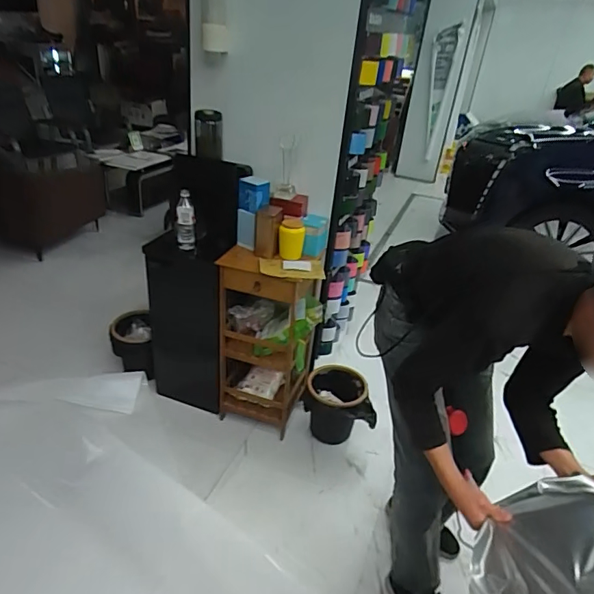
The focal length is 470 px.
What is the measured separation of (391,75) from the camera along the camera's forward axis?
180.9 centimetres

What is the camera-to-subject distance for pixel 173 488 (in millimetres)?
1737

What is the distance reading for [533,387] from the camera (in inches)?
45.86

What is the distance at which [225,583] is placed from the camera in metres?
1.489

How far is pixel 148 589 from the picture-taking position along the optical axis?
4.918 ft

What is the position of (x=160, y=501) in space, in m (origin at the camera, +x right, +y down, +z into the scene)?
(-0.504, 0.754, 1.716)

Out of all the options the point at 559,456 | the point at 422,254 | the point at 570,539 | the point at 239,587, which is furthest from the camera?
the point at 239,587

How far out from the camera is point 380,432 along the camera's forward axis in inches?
84.49

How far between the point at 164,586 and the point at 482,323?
4.304 ft

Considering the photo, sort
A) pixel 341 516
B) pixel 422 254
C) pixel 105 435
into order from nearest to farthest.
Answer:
pixel 422 254 → pixel 341 516 → pixel 105 435

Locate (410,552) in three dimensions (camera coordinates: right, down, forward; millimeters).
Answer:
(333, 751, 1367)

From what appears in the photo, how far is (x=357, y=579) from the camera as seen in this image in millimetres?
1490

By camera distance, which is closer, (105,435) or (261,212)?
(261,212)

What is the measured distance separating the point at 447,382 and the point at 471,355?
0.117 meters

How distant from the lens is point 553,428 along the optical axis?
3.864 feet

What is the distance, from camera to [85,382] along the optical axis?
207.4 cm

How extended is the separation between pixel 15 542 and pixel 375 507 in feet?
4.144

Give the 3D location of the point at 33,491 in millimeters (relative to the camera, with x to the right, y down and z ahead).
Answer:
(-976, 719, 1723)

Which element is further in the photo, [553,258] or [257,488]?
[257,488]

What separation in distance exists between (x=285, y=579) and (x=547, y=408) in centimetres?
95.4

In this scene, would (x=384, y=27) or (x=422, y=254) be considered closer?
(x=422, y=254)

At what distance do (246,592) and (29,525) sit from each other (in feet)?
2.654

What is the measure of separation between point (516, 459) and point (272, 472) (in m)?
1.046
